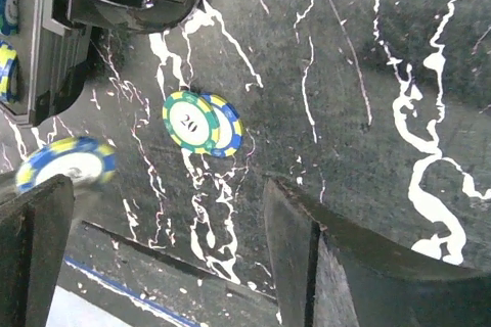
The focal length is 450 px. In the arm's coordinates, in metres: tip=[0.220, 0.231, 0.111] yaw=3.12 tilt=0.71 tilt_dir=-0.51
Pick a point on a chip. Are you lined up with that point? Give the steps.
Chip: at (189, 117)
Spot straight below the gripper: (291, 83)
Error right in the image ≈ -0.056 m
Error up in the image ≈ -0.035 m
Image right, in the arm's axes = (cos(yaw), sin(yaw)) = (cos(3.12), sin(3.12)) = (-1.000, 0.022)
Image up, in the arm's axes = (-sin(yaw), cos(yaw)) = (-0.022, -1.000)
Move = error right × image right + error up × image up = -0.056 × (-1.000, 0.022) + (-0.035) × (-0.022, -1.000) = (0.057, 0.034) m
New position = tip + move = (0.220, 0.231) + (0.057, 0.034) = (0.277, 0.265) m
Distance to move = √(0.057² + 0.034²) = 0.066 m
Lined up (within 0.02 m)? 0.066 ≥ 0.02, so no
